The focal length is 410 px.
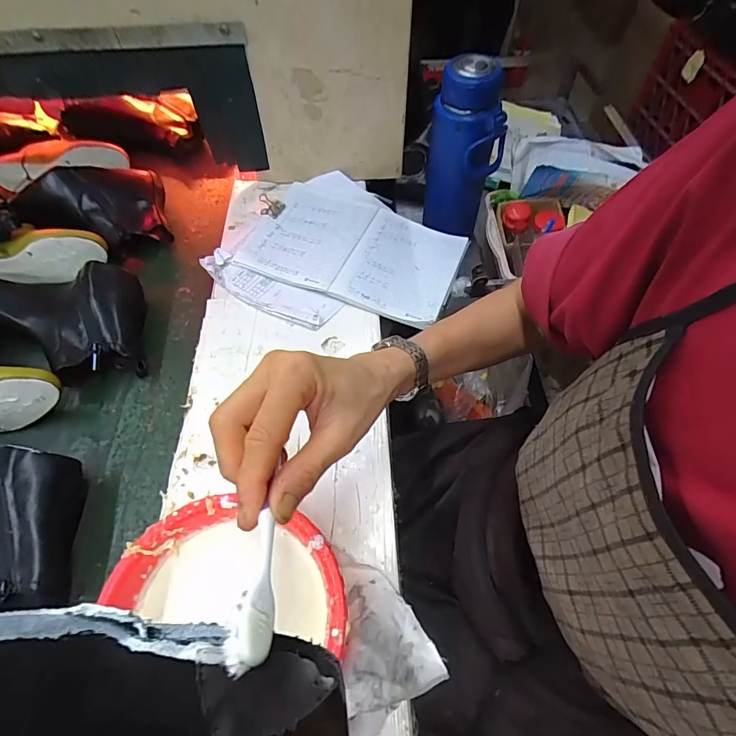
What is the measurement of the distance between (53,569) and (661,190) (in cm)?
58.2

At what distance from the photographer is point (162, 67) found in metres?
0.56

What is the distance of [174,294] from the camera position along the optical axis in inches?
24.71

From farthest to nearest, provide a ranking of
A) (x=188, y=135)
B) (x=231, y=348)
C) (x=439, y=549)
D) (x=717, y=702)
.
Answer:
(x=188, y=135), (x=231, y=348), (x=439, y=549), (x=717, y=702)

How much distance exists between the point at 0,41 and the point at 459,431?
78.9 centimetres

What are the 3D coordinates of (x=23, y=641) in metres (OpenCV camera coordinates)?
(-0.130, 0.103, 0.156)

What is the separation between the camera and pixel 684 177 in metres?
0.21

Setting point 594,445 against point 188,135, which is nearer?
point 594,445

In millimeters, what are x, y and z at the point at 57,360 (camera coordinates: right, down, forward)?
(-388, -10, 516)

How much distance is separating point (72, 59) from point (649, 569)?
2.655 feet

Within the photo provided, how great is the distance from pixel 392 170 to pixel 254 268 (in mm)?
297

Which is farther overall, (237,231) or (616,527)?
(237,231)

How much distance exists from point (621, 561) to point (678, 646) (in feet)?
0.12

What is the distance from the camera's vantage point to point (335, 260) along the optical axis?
0.60 m

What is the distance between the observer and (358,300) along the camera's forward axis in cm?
57.6

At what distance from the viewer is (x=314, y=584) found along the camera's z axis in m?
0.36

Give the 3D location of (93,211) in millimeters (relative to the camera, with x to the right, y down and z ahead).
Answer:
(-439, -250, 661)

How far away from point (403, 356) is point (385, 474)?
189 mm

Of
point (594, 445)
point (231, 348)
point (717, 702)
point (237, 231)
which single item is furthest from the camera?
point (237, 231)

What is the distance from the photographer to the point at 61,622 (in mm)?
165

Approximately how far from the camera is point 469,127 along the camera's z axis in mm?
582

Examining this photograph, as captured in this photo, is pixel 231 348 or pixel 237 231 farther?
pixel 237 231

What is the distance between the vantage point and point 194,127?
78.9 centimetres
